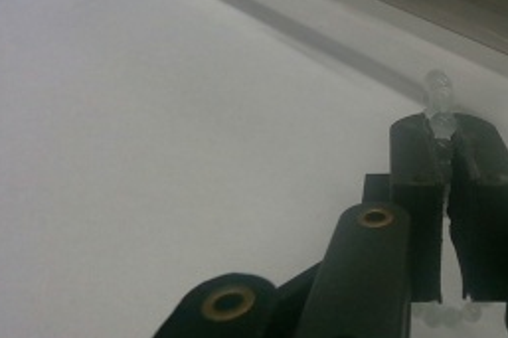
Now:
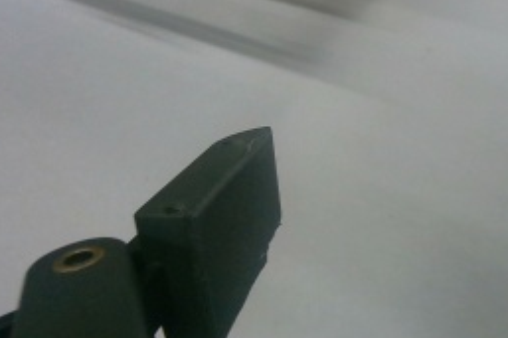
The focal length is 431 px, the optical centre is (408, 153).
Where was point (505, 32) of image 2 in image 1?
out of view
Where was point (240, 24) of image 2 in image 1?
[412, 69]
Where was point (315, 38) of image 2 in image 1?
[491, 99]
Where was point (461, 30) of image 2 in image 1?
out of view
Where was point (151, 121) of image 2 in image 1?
[323, 155]
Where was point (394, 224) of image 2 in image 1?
out of view
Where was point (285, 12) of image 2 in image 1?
[459, 66]
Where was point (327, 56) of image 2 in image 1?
[504, 120]
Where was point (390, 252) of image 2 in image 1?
out of view
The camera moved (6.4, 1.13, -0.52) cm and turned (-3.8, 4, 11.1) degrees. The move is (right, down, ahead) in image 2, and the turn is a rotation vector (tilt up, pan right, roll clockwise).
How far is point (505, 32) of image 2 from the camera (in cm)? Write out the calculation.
Same point in image 1: out of view, so can't triangulate
Estimated depth ≈ 20.5 cm
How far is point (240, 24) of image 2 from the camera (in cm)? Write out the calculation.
Same point in image 1: (412, 69)
Lens distortion: small
With the camera's turn undone = (412, 69) rotated by (3.8, -4, -11.1) degrees = (363, 43)
Parallax in x = 363 - 240 = 123 px
Pixels from centre = 363 - 408 = -45 px
Depth = (focal length · move right - pixels from centre · move ahead) / parallax = (431 · 6.4 - (-45) · (-0.52)) / 123 = (2758.4 - 23.4) / 123 = 2735 / 123 = 22.2 cm
